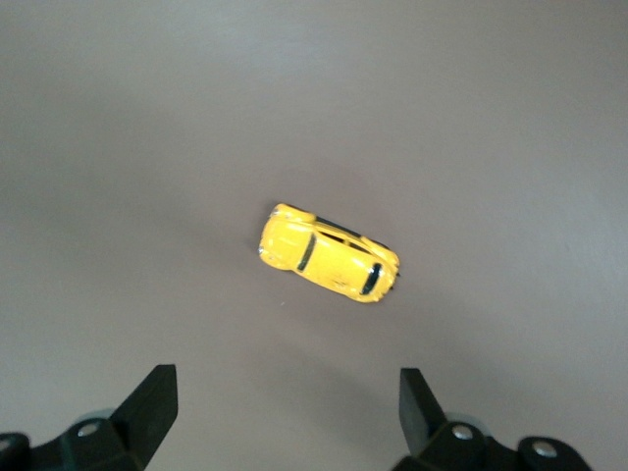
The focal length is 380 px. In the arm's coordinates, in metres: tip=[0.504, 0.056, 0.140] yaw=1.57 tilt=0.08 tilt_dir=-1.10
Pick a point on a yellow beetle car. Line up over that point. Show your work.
Yellow beetle car: at (335, 257)
Spot straight below the gripper: (314, 284)
Error right in the image ≈ 0.017 m
Error up in the image ≈ 0.030 m
Image right, in the arm's axes = (cos(yaw), sin(yaw)) = (cos(1.57), sin(1.57)) = (0.001, 1.000)
Image up, in the arm's axes = (-sin(yaw), cos(yaw)) = (-1.000, 0.001)
Move = error right × image right + error up × image up = 0.017 × (0.001, 1.000) + 0.030 × (-1.000, 0.001) = (-0.030, 0.017) m
New position = tip + move = (0.504, 0.056) + (-0.030, 0.017) = (0.474, 0.073) m
Length of the move = √((-0.030)² + 0.017²) = 0.034 m
Lined up already (within 0.02 m)? 0.034 ≥ 0.02, so no
